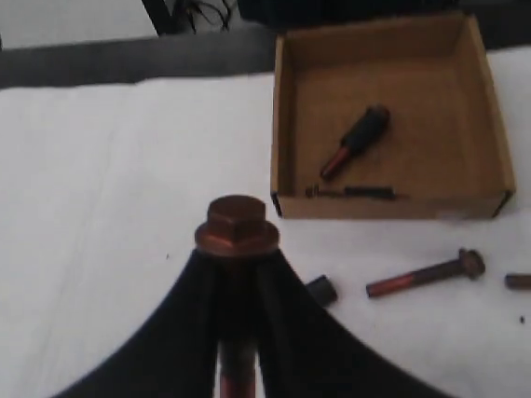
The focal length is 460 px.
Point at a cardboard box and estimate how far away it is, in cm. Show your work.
Position in the image: (382, 205)
Endpoints: (273, 120), (500, 114)
Apparent size = √((500 − 273)² + (120 − 114)²) = 227 px
Actual size ≈ 14.5 cm
Depth = focal length × actual size ÷ apparent size = 460 × 14.5 ÷ 227 = 29.4 cm
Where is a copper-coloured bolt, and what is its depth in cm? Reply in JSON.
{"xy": [235, 228], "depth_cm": 10.0}
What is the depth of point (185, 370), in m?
0.07
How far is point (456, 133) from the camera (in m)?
0.32
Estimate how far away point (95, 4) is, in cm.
164.1
